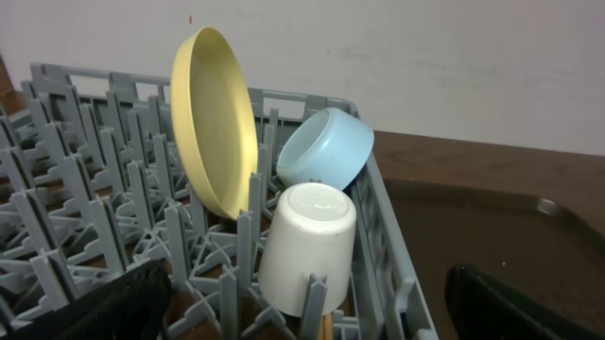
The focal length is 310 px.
length the plain round white cup at x=312, y=234 please
Answer in m.
Answer: 0.100 meters
Estimate the plain round white cup at x=312, y=234's real width, not how big it looks in the image. Answer in m.
Answer: 0.063 meters
Which is closer: the yellow plate, the plain round white cup at x=312, y=234?
Answer: The plain round white cup
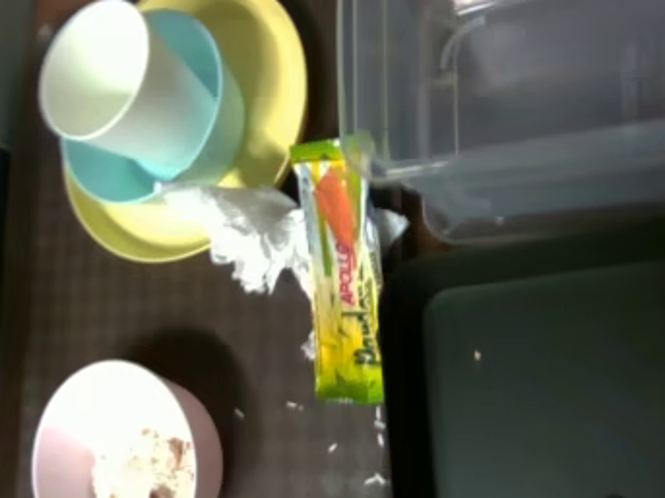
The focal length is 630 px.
Which is closer: the yellow plate, the plain round white cup at x=136, y=119?
Answer: The plain round white cup
